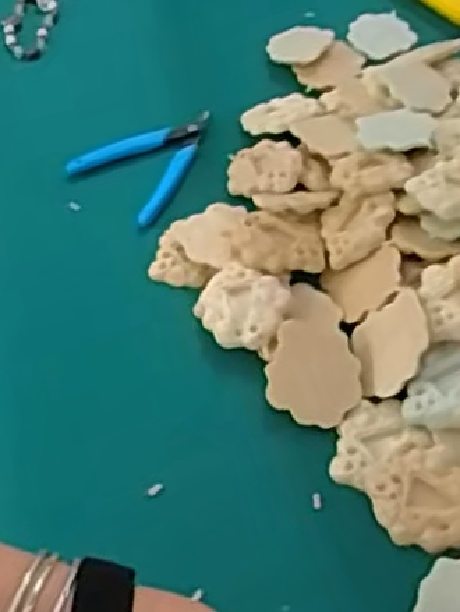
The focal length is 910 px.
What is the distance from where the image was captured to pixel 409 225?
0.61 metres

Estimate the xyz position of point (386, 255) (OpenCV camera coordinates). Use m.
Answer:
(0.102, -0.033, 0.592)

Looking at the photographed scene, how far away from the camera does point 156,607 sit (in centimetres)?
32.4

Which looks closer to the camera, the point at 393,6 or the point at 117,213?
the point at 117,213

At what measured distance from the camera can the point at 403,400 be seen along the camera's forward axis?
1.811ft

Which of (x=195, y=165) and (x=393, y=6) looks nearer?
(x=195, y=165)

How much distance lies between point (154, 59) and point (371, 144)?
23.7cm

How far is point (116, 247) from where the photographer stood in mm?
659

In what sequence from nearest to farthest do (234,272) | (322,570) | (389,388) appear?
(322,570) → (389,388) → (234,272)

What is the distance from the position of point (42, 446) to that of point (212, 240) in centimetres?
18.4

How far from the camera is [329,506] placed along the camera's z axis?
1.734 ft

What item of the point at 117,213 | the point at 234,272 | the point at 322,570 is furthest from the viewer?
the point at 117,213

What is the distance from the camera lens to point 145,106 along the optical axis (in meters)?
0.75

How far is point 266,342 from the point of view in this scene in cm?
57.9

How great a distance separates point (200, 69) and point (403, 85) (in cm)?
17.8

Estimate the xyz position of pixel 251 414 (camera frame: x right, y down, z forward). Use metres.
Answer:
(0.013, 0.066, 0.565)

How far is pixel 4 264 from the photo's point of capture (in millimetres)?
652

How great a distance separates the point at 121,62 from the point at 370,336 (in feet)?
1.21

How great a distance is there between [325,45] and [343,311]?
0.29m

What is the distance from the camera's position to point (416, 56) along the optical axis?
2.434ft

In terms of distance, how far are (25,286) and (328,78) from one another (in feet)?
1.01

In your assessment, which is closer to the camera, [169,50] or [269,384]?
[269,384]

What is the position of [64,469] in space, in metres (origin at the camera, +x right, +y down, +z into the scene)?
(-0.099, 0.097, 0.552)
